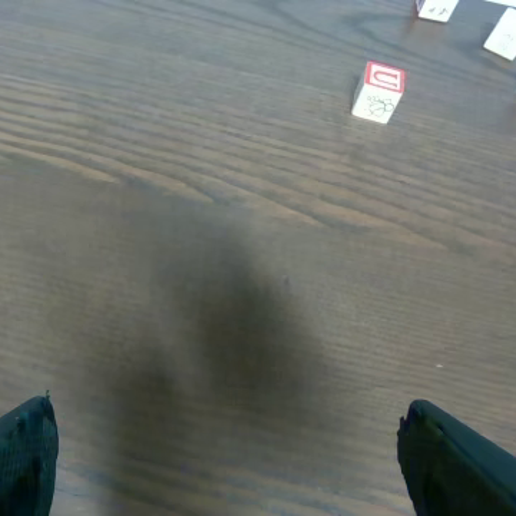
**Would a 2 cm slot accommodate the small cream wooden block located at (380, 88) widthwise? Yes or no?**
No.

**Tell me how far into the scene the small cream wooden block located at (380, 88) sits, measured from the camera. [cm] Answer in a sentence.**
Along the camera's viewing axis, the small cream wooden block located at (380, 88) is 34.5 cm out.

